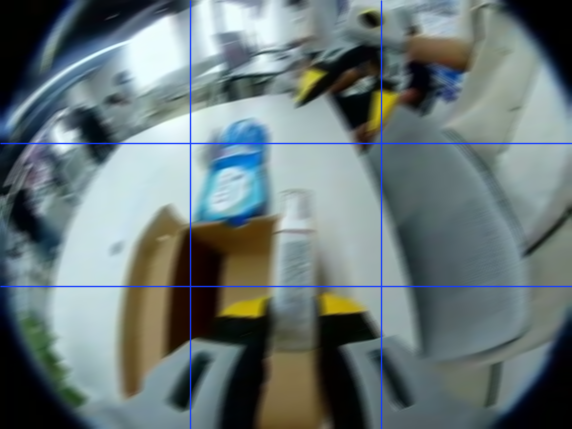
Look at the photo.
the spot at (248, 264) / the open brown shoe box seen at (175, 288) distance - 5 inches
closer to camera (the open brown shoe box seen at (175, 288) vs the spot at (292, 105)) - the open brown shoe box seen at (175, 288)
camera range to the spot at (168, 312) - 6 inches
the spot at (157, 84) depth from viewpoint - 110 inches
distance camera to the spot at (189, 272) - 8 inches
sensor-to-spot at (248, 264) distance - 11 inches
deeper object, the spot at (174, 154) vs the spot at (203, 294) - the spot at (174, 154)
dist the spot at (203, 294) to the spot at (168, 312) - 3 inches
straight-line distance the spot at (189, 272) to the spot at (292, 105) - 24 inches
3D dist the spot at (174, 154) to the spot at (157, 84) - 181 inches
